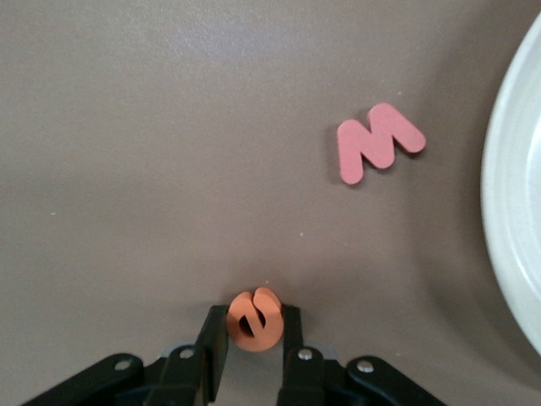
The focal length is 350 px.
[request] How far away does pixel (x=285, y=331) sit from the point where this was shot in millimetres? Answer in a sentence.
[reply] The range from the camera to pixel (x=285, y=331) is 136 mm.
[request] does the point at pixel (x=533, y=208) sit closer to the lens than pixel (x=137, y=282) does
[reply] Yes
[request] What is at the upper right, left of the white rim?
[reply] A pink letter, M or W
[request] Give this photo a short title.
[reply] Gripper with Foam Letters
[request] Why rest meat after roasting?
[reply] Resting helps the meat keep more of its juices when it is sliced.
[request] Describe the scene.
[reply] A black gripper at the bottom of the view holds a small orange piece over a plain greyish-brown surface. A pink letter-shaped piece lies nearby. The rim of a round white object, possibly a plate or bowl, shows at the right edge.
